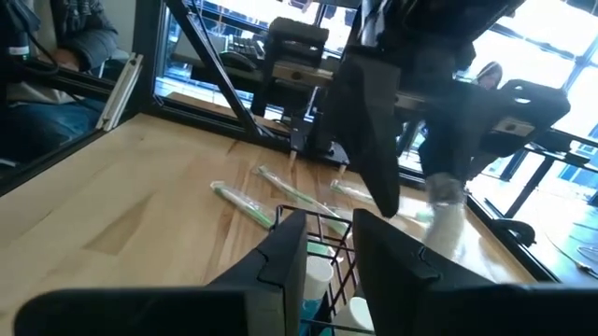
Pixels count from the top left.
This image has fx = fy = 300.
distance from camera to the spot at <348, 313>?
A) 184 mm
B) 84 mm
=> A
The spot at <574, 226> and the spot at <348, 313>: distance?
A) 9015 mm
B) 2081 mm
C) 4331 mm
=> C
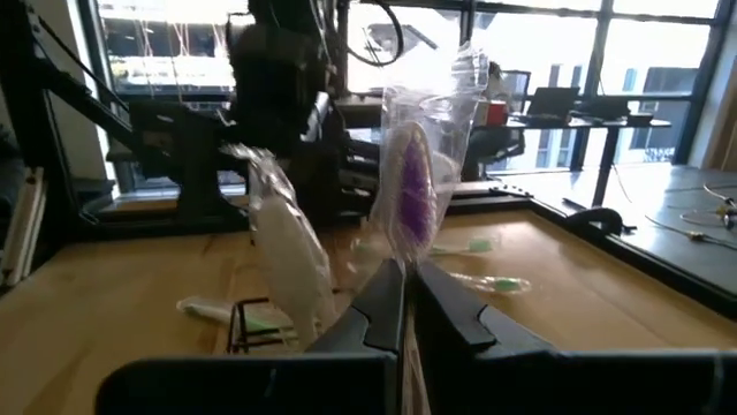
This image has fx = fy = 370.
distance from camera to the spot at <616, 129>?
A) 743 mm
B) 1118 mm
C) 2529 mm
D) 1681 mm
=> C
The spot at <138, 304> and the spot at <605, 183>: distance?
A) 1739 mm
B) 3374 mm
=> B
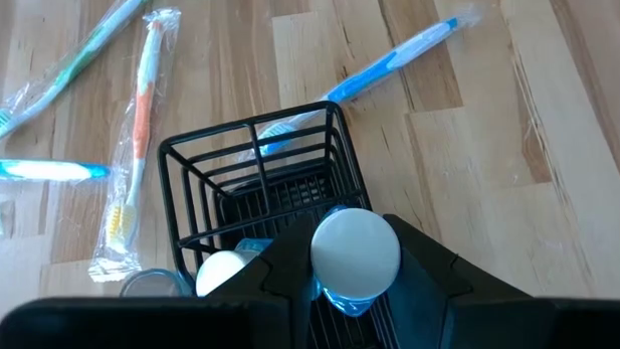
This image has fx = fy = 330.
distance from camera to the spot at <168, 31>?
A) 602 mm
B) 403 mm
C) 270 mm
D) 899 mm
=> C
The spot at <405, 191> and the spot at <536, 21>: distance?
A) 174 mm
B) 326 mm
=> A
